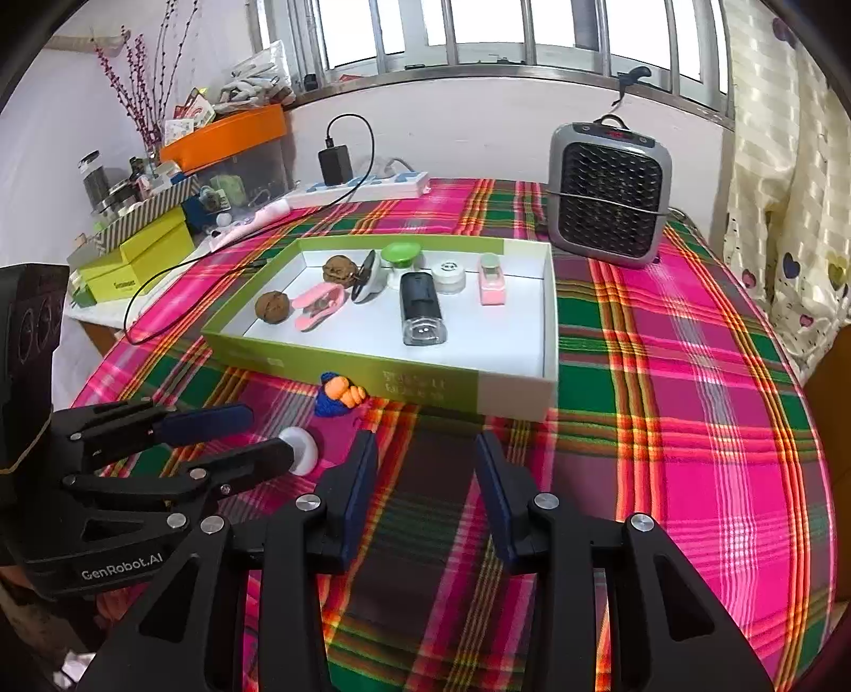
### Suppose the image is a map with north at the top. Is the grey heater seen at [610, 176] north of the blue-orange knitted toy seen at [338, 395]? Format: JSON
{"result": "yes"}

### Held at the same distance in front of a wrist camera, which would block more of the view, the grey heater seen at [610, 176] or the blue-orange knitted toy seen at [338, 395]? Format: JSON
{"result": "the grey heater"}

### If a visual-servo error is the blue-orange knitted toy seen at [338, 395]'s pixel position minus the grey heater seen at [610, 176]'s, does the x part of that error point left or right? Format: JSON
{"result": "left"}

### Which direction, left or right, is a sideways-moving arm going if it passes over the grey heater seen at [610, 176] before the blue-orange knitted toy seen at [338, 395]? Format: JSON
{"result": "left"}

